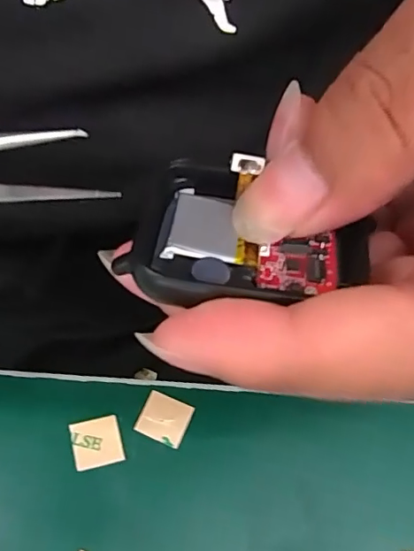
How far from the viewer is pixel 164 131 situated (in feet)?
0.691

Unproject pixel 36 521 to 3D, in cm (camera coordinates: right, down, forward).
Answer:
(-5.1, 7.4, 14.2)

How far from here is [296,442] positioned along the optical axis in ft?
0.541

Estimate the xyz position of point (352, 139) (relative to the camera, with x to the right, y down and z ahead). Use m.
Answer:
(0.025, -0.023, 0.094)

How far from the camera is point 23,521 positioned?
142mm

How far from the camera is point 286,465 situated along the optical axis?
0.524 ft

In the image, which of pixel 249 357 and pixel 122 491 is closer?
pixel 249 357

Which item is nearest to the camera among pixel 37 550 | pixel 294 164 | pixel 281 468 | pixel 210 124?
pixel 294 164

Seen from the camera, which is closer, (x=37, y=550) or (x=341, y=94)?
(x=341, y=94)

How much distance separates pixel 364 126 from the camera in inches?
3.62

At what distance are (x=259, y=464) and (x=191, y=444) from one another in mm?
23

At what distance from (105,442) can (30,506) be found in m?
0.030

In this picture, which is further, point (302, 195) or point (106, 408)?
point (106, 408)

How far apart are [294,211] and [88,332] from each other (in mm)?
223

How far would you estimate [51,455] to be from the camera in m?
0.153

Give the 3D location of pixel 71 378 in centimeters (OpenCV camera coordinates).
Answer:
(-4.6, 3.5, 16.7)

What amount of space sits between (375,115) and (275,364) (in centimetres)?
4.5

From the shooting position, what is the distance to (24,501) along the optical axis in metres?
0.145

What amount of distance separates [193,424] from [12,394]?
6.1 centimetres

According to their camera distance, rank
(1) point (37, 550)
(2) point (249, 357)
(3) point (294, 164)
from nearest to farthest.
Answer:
1. (2) point (249, 357)
2. (3) point (294, 164)
3. (1) point (37, 550)

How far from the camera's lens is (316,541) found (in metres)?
0.149

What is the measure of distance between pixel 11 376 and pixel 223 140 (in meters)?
0.123

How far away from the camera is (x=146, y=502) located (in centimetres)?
14.9
